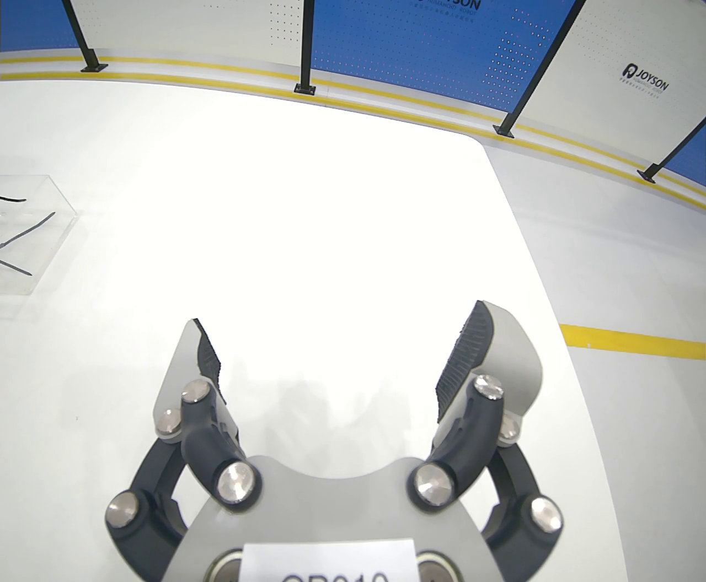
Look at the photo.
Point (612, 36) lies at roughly 143.9 cm from the camera.
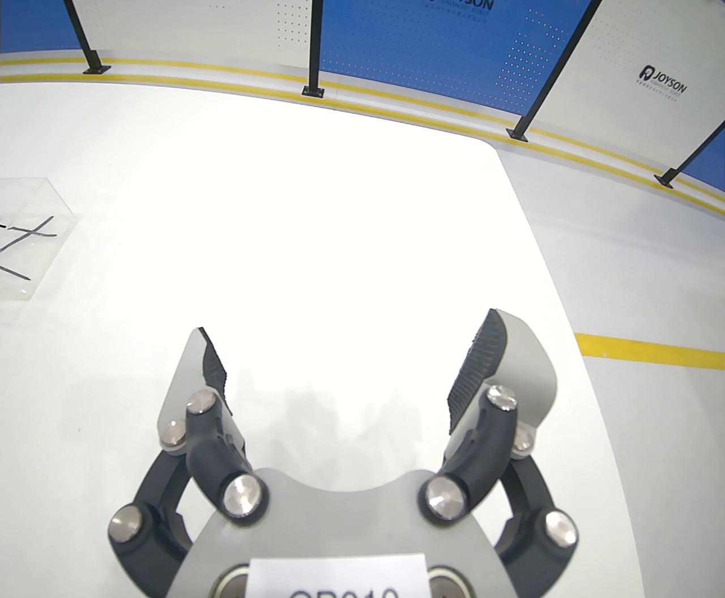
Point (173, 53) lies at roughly 142.5 cm from the camera.
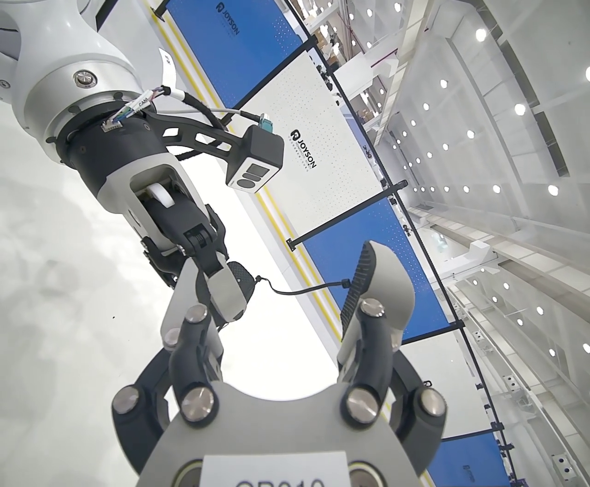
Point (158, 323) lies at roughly 30.2 cm from the camera.
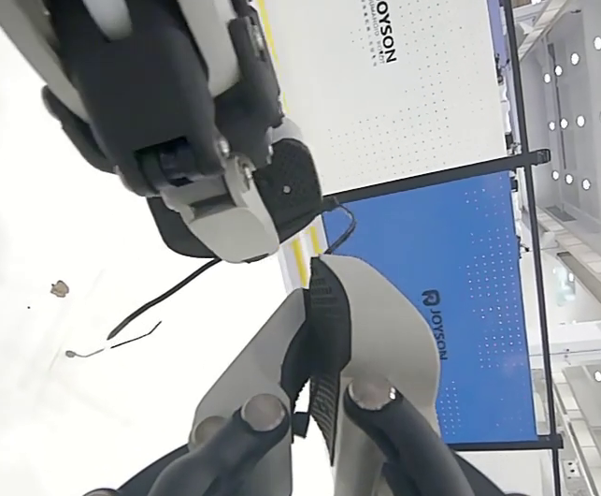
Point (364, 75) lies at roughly 160.8 cm from the camera.
